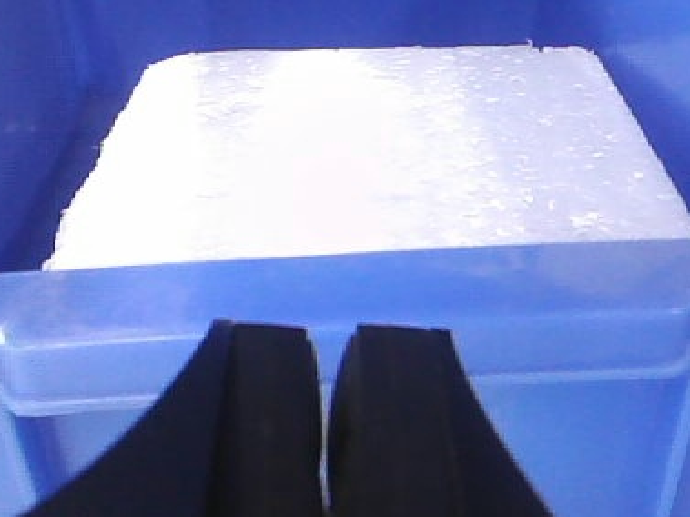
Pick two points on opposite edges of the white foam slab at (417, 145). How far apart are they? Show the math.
Physical size ≈ 24.7 cm
Opposite edges: (95, 163), (644, 134)
Size in pixels = sqrt((644 - 95)^2 + (163 - 134)^2) = 550 px
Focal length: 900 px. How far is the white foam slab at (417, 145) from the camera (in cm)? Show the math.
Distance = focal length * physical size / size in pixels = 900 * 24.7 / 550 = 40.4 cm
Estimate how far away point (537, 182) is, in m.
0.372
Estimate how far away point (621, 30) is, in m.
0.453
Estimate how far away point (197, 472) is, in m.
0.085
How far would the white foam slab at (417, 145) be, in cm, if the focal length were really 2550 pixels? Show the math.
Distance = focal length * physical size / size in pixels = 2550 * 24.7 / 550 = 114.5 cm
